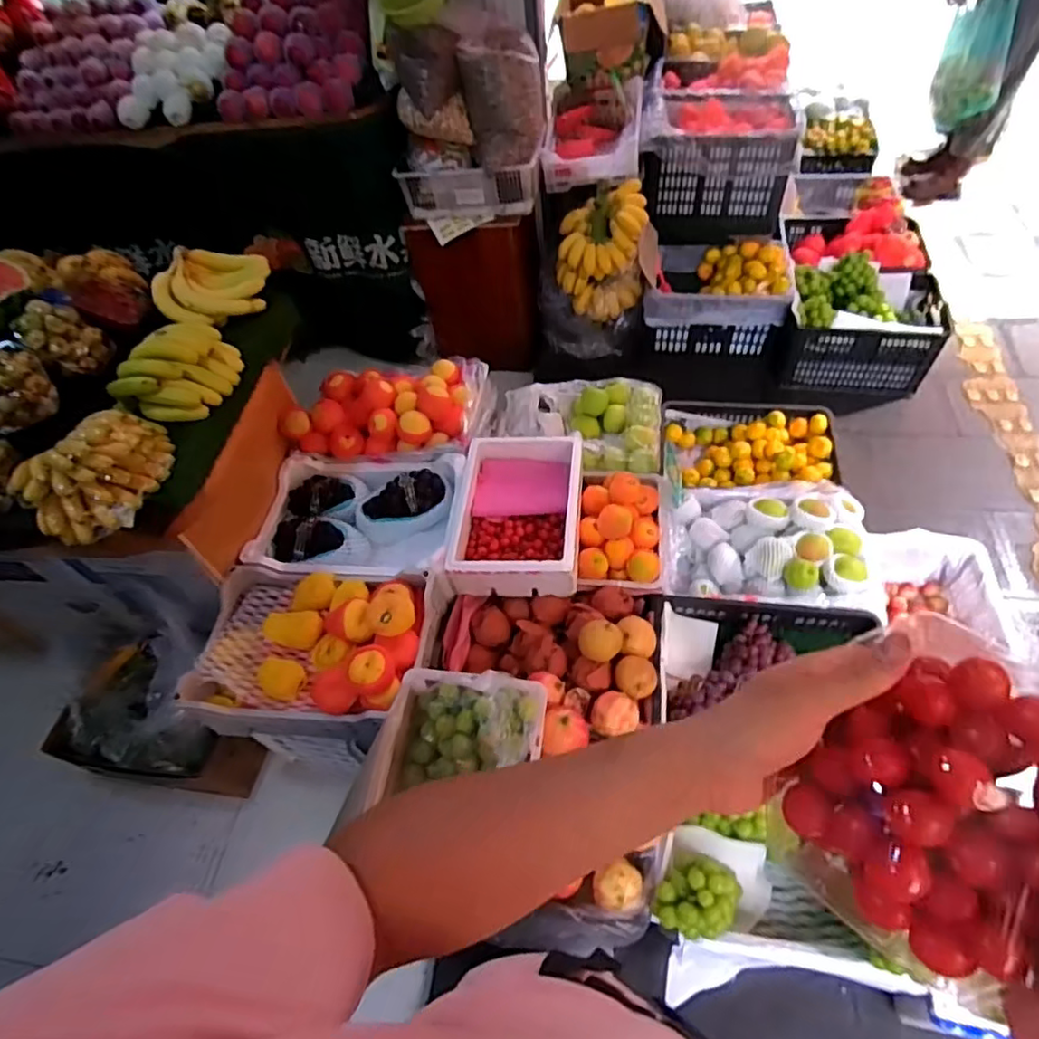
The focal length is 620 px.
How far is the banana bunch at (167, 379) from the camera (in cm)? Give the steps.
Edge pixels: (109, 383), (239, 383)
Real span ≈ 27.9 cm
Apparent span = 239 − 109 = 130 px
Distance = focal length × real span ÷ apparent span = 620 × 27.9 ÷ 130 = 133.1 cm
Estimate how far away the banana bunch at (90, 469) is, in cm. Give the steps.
Edge pixels: (36, 524), (168, 433)
Real span ≈ 30.0 cm
Apparent span = √((168 − 36)² + (524 − 433)²) = 160 px
Distance = focal length × real span ÷ apparent span = 620 × 30.0 ÷ 160 = 116.2 cm
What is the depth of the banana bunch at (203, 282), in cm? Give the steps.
Edge pixels: (150, 290), (266, 302)
Real span ≈ 27.9 cm
Apparent span = √((266 − 150)² + (302 − 290)²) = 117 px
Distance = focal length × real span ÷ apparent span = 620 × 27.9 ÷ 117 = 147.8 cm
